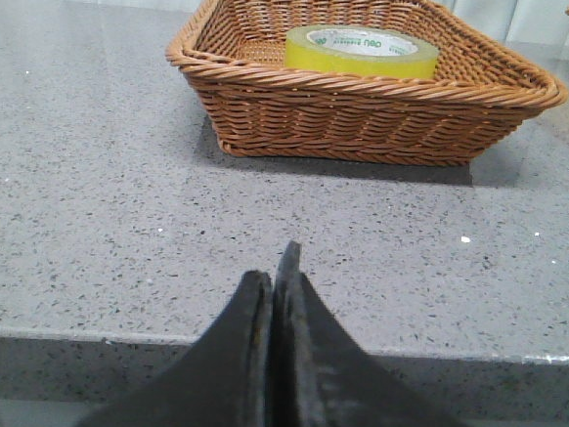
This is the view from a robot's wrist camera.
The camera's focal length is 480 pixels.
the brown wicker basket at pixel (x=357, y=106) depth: 27.2 centimetres
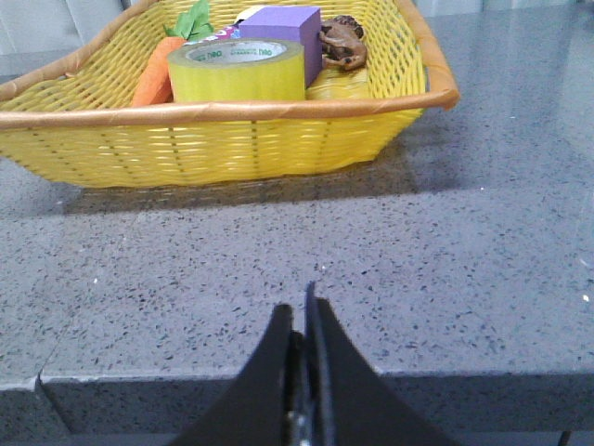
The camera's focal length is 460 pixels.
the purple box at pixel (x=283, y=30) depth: 41.0 centimetres
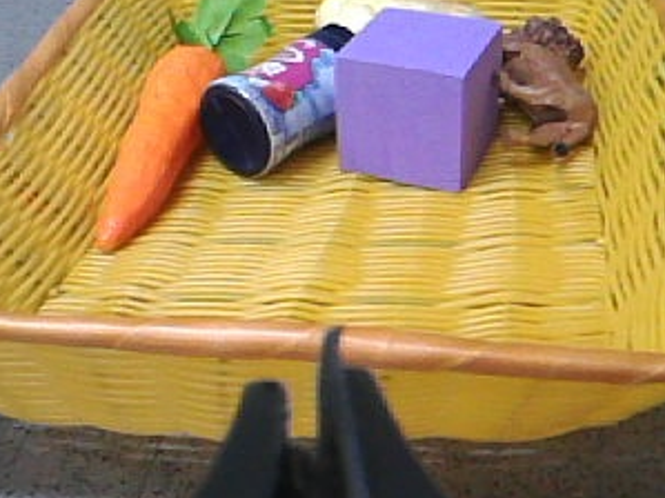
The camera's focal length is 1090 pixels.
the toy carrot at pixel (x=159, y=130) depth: 49.3 centimetres
